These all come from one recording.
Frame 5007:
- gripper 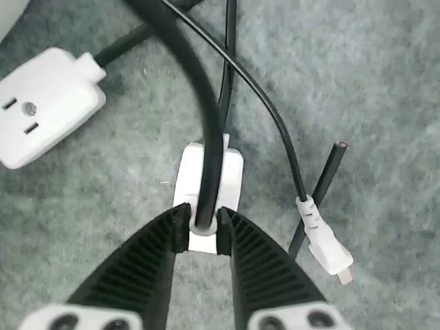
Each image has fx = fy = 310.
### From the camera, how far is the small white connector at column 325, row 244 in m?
0.140

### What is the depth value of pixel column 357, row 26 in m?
0.131

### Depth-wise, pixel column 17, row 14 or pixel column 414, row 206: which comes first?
pixel column 17, row 14

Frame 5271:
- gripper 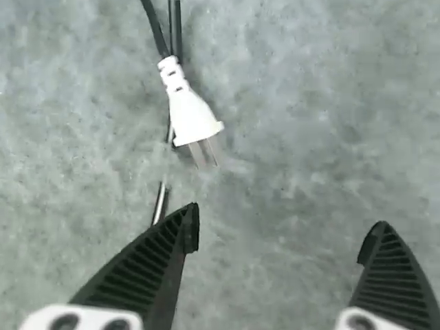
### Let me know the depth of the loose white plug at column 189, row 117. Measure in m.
0.137

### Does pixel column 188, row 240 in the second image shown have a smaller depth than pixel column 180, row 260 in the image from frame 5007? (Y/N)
Y.

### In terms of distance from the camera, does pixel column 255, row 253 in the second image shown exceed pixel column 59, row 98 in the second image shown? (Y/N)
Y.

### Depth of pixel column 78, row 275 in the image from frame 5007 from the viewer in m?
0.161

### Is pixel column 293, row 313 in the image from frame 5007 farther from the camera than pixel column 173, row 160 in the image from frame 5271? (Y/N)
N.

